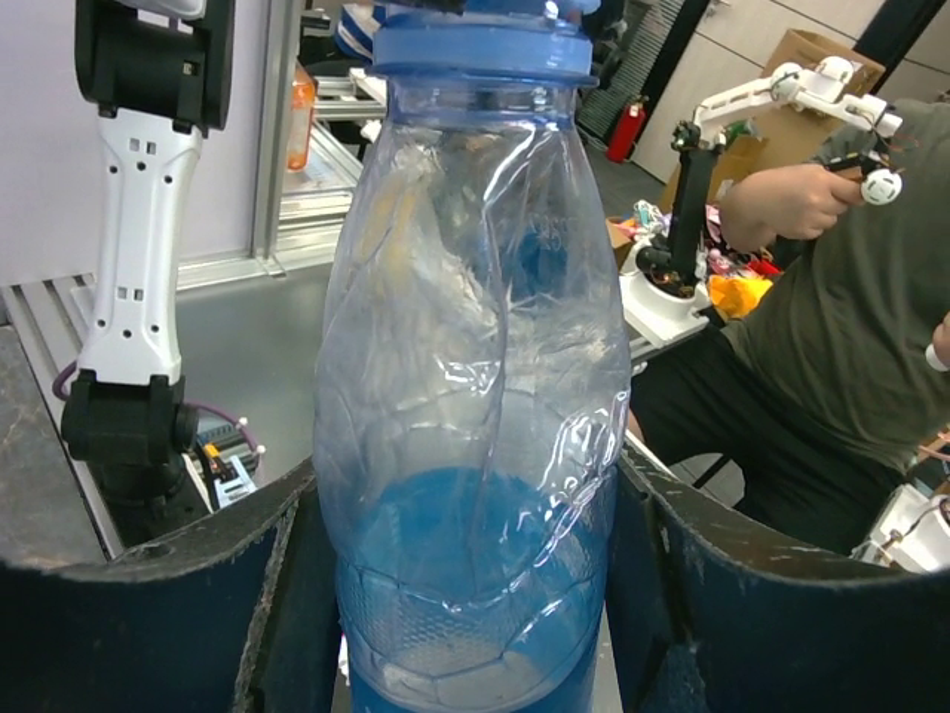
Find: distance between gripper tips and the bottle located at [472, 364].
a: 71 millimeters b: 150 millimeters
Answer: a
